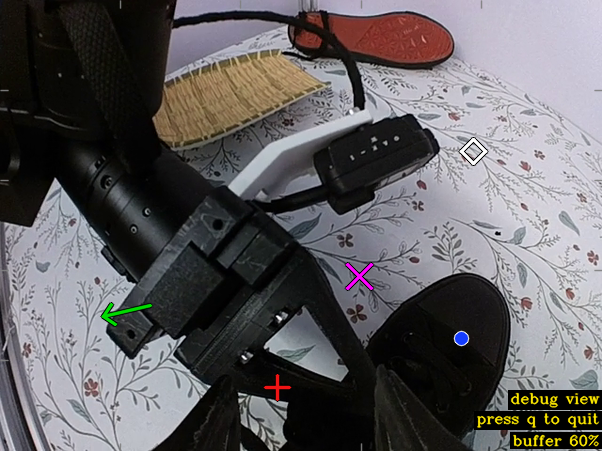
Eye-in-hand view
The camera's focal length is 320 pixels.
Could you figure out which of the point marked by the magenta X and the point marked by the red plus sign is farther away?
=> point marked by the magenta X
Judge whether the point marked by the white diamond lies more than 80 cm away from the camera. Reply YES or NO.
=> NO
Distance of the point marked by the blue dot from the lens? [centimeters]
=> 16.0
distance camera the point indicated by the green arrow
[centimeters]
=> 22.5
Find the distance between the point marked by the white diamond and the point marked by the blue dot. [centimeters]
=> 22.9
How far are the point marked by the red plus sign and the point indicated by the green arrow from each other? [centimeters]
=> 19.1
